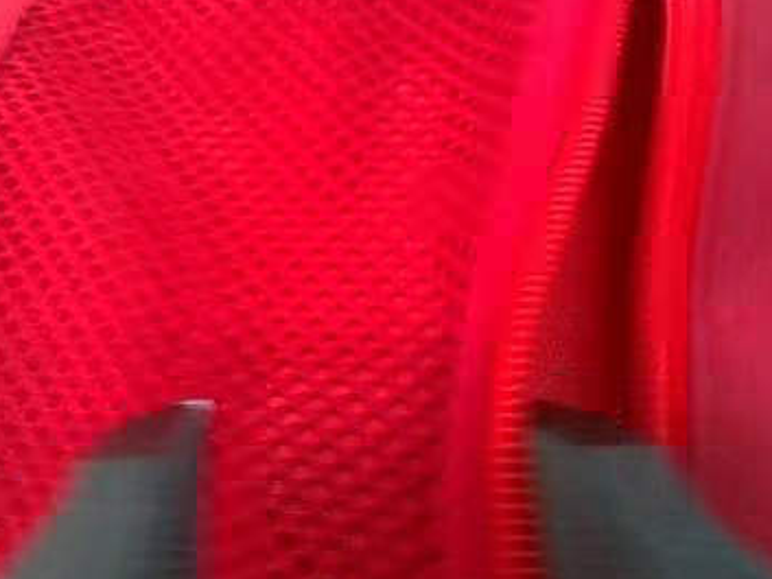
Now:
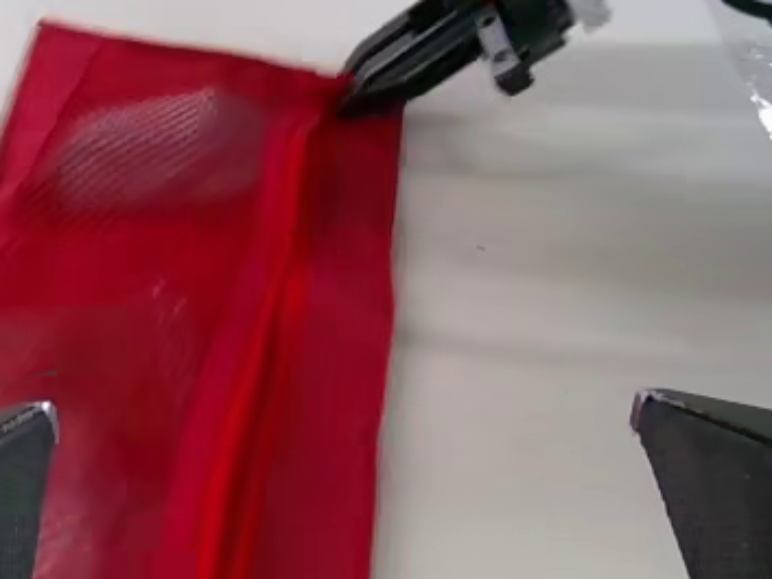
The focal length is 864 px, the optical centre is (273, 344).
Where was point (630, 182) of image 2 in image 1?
out of view
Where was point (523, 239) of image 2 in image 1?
out of view
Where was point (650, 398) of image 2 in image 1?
on the gripper
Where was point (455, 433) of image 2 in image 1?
out of view
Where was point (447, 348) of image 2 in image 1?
out of view
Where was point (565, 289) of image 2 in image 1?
out of view
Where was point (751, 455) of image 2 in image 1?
on the gripper
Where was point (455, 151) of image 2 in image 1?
out of view
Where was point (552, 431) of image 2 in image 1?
out of view
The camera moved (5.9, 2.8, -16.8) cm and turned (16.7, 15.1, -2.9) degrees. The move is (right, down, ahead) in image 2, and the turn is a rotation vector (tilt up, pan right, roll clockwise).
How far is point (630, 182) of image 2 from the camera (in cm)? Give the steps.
In image 1: out of view, so can't triangulate
Depth ≈ 33.8 cm
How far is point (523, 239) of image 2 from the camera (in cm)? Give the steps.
In image 1: out of view, so can't triangulate
Depth ≈ 31.6 cm
